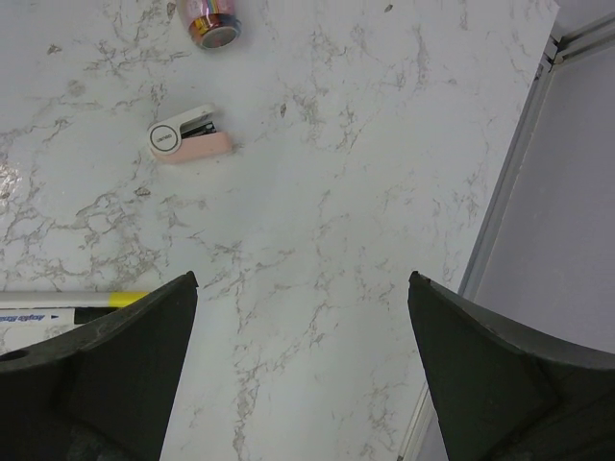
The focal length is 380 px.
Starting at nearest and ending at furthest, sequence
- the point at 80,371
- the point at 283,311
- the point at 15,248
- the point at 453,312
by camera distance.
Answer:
the point at 80,371 → the point at 453,312 → the point at 15,248 → the point at 283,311

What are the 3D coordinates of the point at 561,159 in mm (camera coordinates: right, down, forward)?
(336, -94, 488)

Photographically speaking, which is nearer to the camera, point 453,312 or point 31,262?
point 453,312

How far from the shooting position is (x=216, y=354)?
0.341m

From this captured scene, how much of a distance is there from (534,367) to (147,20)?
14.56 inches

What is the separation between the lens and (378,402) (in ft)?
1.323

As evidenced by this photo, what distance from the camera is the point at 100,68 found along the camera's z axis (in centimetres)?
30.6

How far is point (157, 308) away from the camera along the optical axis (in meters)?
0.112

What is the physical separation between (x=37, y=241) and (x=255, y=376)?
0.216m

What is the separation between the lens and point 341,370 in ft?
1.270

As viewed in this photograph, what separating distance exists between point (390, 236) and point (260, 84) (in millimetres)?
205

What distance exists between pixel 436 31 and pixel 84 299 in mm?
456

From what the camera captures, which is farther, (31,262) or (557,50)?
(557,50)

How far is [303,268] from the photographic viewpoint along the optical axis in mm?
371

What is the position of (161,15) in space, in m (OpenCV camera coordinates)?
(-0.125, -0.187, 0.323)

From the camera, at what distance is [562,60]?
0.543 m

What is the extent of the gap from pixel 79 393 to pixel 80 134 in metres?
0.287

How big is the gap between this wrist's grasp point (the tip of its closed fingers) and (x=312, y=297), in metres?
0.231

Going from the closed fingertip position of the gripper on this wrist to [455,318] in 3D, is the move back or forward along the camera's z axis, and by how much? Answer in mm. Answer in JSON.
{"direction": "back", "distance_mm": 46}

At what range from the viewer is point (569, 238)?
0.435 meters

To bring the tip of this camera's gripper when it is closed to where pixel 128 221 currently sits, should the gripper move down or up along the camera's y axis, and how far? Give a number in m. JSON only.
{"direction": "up", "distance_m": 0.029}

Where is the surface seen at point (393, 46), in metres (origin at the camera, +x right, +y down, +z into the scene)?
(0.096, -0.203, 0.411)

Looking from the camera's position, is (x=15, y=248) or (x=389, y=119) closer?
(x=15, y=248)

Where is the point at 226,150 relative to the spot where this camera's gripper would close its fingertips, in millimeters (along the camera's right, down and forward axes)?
(-67, -91, 177)

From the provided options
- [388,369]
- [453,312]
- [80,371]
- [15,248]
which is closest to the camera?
[80,371]

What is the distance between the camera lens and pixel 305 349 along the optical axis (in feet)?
1.221

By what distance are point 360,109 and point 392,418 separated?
336 millimetres
